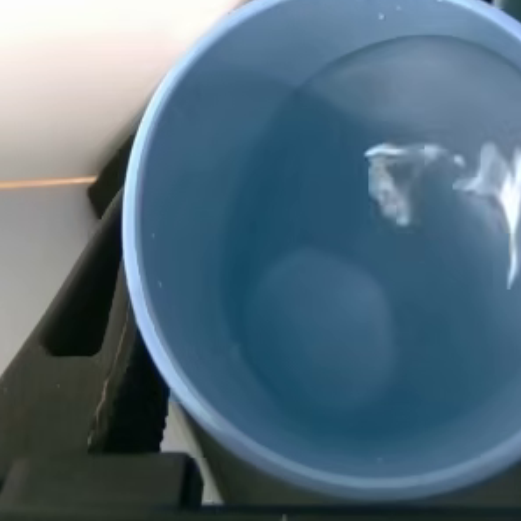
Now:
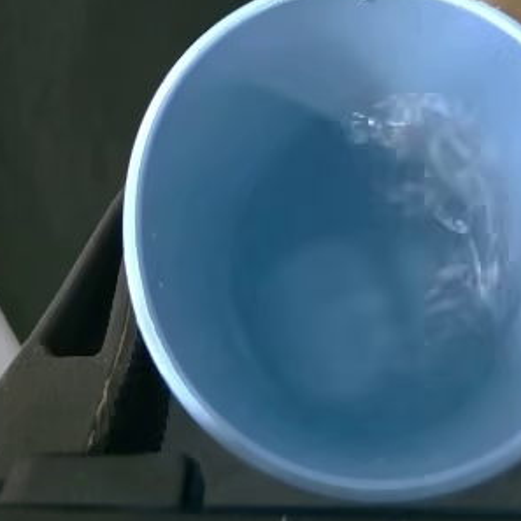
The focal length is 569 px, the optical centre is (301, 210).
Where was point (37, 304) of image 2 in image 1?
hidden
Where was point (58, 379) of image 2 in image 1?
on the gripper
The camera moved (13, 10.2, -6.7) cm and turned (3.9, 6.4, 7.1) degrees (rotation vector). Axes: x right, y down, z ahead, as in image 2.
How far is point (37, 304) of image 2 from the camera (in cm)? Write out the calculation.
Same point in image 1: hidden, so can't triangulate
Depth ≈ 40.7 cm
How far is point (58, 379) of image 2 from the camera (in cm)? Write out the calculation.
Same point in image 1: it moves with the camera, so can't triangulate
Depth ≈ 7.4 cm
